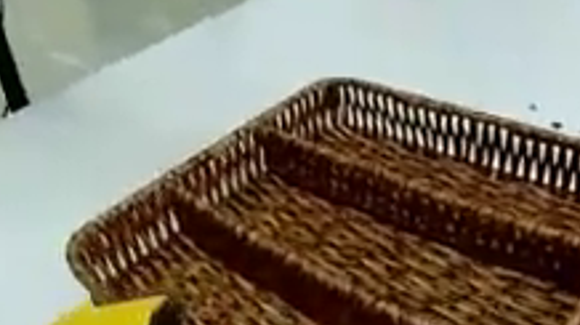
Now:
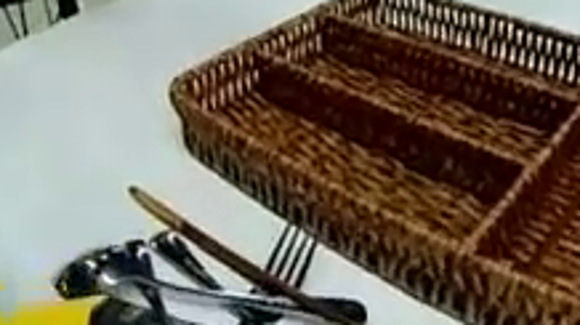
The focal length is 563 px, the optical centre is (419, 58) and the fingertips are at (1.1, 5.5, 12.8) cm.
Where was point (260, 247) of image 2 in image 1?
out of view
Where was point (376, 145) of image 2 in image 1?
[330, 323]
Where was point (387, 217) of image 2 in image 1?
out of view
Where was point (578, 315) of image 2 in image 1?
out of view
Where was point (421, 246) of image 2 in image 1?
out of view
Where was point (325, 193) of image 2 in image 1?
out of view
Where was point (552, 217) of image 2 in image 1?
out of view
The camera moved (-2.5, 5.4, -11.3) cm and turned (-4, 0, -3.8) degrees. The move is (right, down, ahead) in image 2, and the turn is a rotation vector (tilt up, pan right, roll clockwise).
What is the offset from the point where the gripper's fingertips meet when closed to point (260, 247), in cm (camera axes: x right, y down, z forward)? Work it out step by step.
Match in image 1: out of view, so can't triangulate
Estimated depth ~ 32.0 cm
Right of the camera ~ -9.7 cm
Down from the camera ~ 11.5 cm
Offset = (right, down, depth) - fingertips = (-9.7, 11.5, 32.0) - (1.1, 5.5, 12.8) = (-10.8, 6.0, 19.2) cm
Between the fingers? no
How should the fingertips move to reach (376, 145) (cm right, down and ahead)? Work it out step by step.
Match in image 1: (330, 323)
Lens distortion: too large to triangulate
Estimated depth ~ 39.0 cm
Right of the camera = (x - centre x) * depth / focal length = (376 - 419) * 39.0 / 563 = -3.0 cm
Down from the camera = (y - centre y) * depth / focal length = (145 - 58) * 39.0 / 563 = 6.0 cm
Offset = (right, down, depth) - fingertips = (-3.0, 6.0, 39.0) - (1.1, 5.5, 12.8) = (-4.1, 0.5, 26.2) cm
Between the fingers? no
